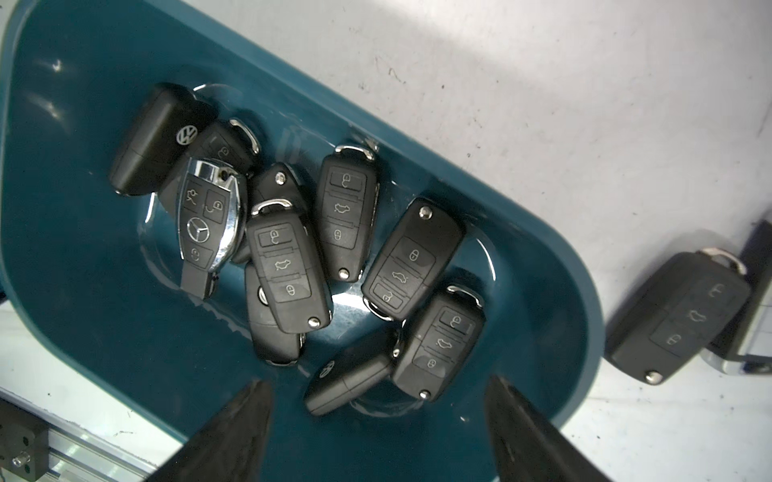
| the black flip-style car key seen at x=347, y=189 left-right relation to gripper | left |
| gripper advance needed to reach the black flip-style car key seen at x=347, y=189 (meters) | 0.07 |
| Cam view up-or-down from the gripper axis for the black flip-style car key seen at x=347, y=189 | up |
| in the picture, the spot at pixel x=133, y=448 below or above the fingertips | below |
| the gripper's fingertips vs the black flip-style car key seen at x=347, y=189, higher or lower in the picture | lower |
